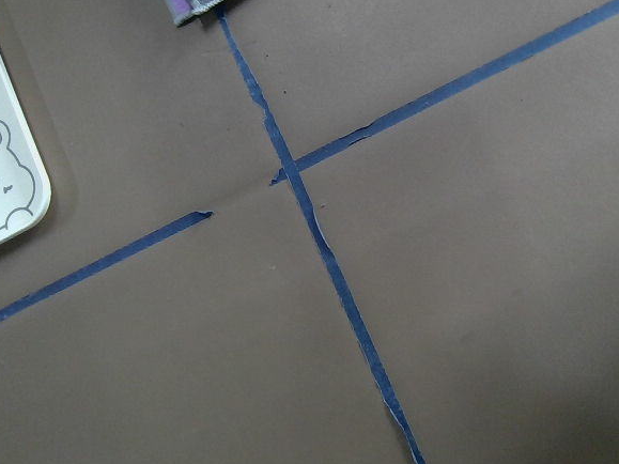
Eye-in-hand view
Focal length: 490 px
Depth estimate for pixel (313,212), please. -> 38.6 cm
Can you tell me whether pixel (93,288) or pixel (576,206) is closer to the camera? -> pixel (576,206)
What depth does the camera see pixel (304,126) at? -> 38.9 cm
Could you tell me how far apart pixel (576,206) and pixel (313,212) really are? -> 18.9 cm
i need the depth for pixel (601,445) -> 34.0 cm
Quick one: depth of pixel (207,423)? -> 40.3 cm
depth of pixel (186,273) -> 40.9 cm
